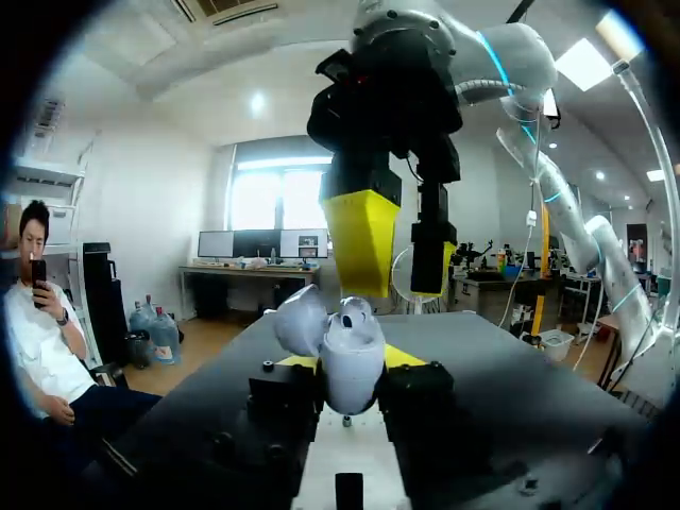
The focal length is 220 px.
Could you estimate how far the lavender earbud case at (x=349, y=361) is from the camera? Spell it out.
Answer: nine centimetres
distance camera the surface at (x=473, y=312)
Spell it out.
Answer: sixty-seven centimetres
what is distance of the surface at (x=186, y=335) to the camera
Spell it out.
Answer: one hundred eighty-two centimetres
I wonder if the surface at (x=175, y=337) is further away from the camera than the surface at (x=264, y=254). Return a boolean.
Answer: false
Is the surface at (x=434, y=292) out past 30 centimetres from the camera? Return a boolean.
Answer: false
How much distance separates the camera from the surface at (x=410, y=173)? Spell it out.
Answer: two hundred seventy-eight centimetres
So how far away from us is the surface at (x=295, y=121) in this picture? Spell it out.
Answer: two hundred thirty-seven centimetres
